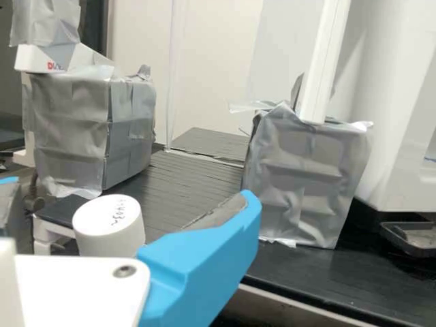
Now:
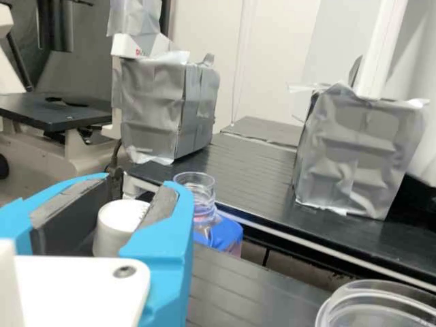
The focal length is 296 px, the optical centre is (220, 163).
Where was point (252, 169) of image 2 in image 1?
[196, 195]
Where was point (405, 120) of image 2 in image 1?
[350, 145]
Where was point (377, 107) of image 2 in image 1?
[321, 132]
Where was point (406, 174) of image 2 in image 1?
[354, 198]
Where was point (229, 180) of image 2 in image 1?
[168, 213]
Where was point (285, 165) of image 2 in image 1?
[233, 186]
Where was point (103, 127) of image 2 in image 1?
[15, 153]
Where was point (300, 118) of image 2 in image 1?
[247, 132]
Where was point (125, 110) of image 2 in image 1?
[38, 134]
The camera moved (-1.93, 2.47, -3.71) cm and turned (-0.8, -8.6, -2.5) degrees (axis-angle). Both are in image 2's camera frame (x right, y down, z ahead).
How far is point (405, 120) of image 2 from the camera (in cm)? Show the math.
Same point in image 1: (350, 145)
Lens distortion: small
Corrected for the turn = (350, 145) rotated by (0.8, 8.6, 2.5) degrees = (408, 146)
Parallax in y = 146 - 120 = 26 px
Pixels from centre = 146 - 163 = -17 px
Depth = (focal length * move down - pixels from centre * move ahead) / parallax = (296 * 2.47 - (-17) * (-3.71)) / 26 = (731.12 - 63.07) / 26 = 668.05 / 26 = 25.7 cm
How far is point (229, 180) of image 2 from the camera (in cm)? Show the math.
Same point in image 1: (168, 213)
Lens distortion: small
Corrected for the turn = (168, 213) rotated by (0.8, 8.6, 2.5) degrees = (211, 207)
Parallax in y = 207 - 180 = 27 px
Pixels from centre = 207 - 163 = 44 px
Depth = (focal length * move down - pixels from centre * move ahead) / parallax = (296 * 2.47 - 44 * (-3.71)) / 27 = (731.12 - (-163.24)) / 27 = 894.36 / 27 = 33.1 cm
